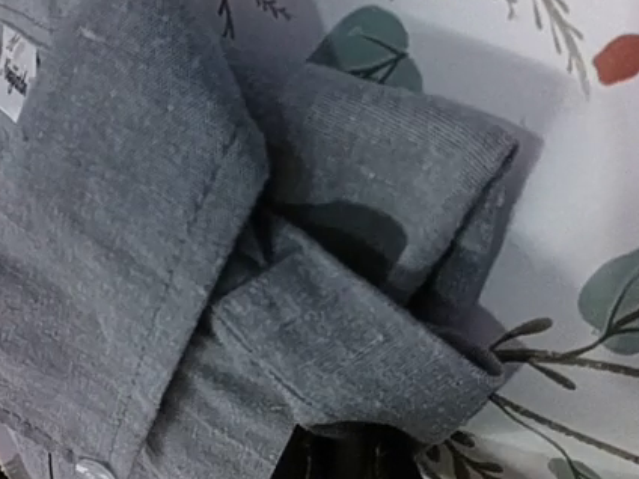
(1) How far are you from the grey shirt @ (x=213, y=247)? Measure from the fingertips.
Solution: My estimate: 5.0cm.
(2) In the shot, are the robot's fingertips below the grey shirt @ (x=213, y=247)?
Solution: Yes.
